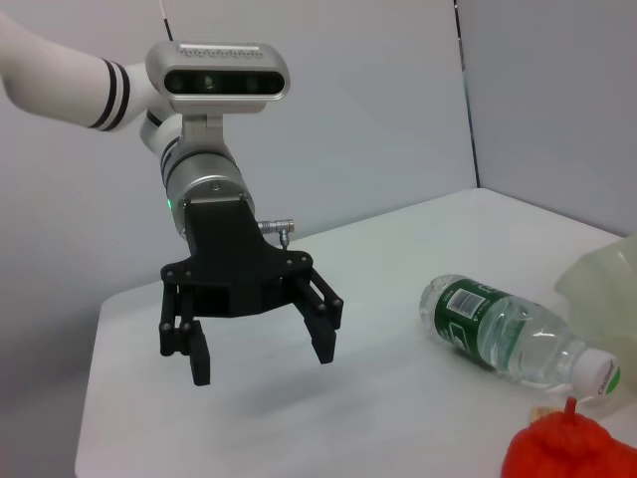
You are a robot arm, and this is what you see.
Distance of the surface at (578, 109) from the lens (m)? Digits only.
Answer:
0.701
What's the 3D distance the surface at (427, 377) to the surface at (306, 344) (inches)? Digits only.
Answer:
5.7
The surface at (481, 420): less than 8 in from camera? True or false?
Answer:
false
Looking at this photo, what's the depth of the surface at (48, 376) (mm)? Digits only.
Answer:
883
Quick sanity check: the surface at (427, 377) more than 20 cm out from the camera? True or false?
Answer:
true
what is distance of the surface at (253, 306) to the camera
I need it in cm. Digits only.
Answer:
36.5
